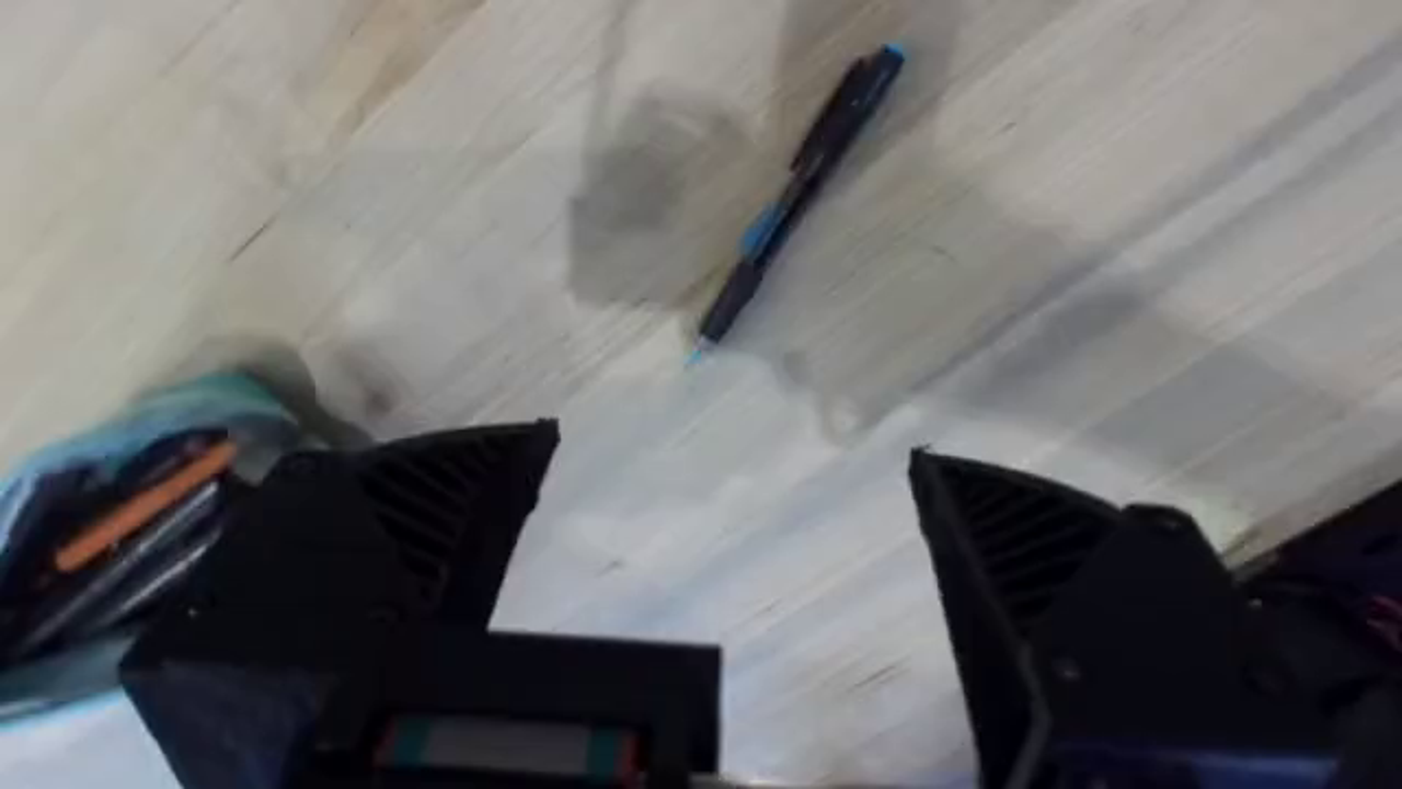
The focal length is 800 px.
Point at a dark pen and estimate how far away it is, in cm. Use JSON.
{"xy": [868, 77], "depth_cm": 28.5}
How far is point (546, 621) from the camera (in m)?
0.40
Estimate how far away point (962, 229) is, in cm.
31.6
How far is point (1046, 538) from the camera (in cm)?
14.4
